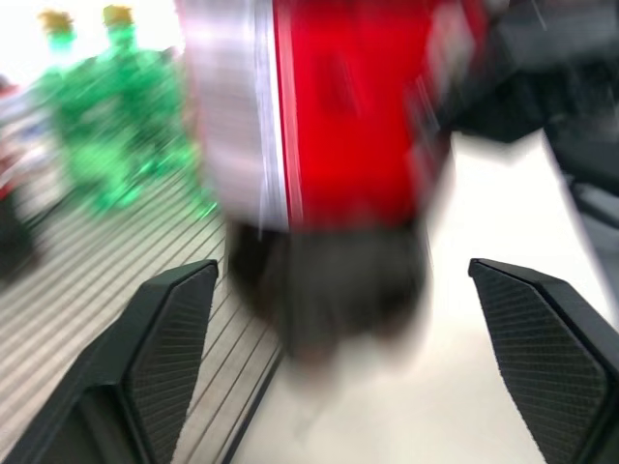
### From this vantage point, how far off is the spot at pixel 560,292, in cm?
7.4

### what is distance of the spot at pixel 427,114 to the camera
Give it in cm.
12.6

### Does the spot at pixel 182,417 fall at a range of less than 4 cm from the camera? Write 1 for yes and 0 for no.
0

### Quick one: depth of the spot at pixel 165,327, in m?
0.070

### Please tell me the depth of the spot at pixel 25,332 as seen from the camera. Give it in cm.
24.0

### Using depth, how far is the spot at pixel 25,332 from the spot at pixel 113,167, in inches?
6.1

